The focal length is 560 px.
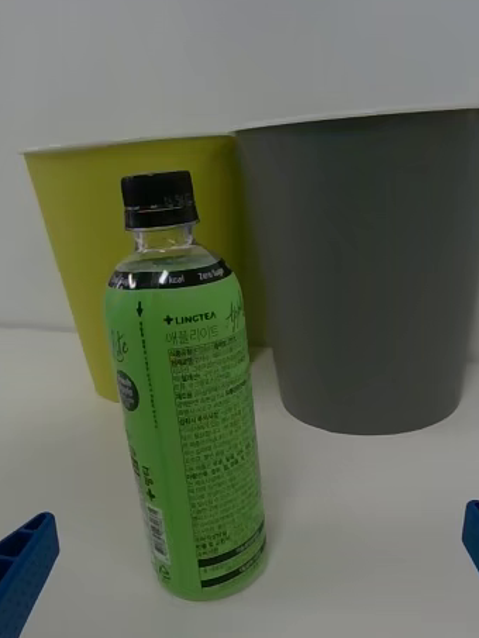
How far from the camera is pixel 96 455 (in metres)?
0.429

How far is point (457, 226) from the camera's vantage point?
1.235 ft

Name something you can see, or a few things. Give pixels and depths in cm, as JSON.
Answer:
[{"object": "PET bottle", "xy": [186, 397], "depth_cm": 23.6}, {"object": "gray bin", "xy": [371, 269], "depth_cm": 37.6}]

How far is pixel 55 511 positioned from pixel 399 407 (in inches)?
10.05

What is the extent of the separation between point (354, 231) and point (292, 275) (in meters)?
0.058

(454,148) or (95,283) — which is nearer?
(454,148)

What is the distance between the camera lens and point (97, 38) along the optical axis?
0.610 m

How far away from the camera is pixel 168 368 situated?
9.09 inches

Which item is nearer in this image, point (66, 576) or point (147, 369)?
point (147, 369)

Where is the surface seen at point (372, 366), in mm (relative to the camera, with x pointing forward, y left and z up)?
(402, -97, -35)

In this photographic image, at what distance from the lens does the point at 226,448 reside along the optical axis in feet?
0.819

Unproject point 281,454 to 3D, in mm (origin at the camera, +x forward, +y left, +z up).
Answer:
(405, -31, -101)

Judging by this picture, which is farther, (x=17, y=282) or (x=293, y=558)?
(x=17, y=282)

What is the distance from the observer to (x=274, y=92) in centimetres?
55.1

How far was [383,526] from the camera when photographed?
0.314 meters

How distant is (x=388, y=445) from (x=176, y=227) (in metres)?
0.254

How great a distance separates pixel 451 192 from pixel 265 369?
269mm

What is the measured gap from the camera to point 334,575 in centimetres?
28.0
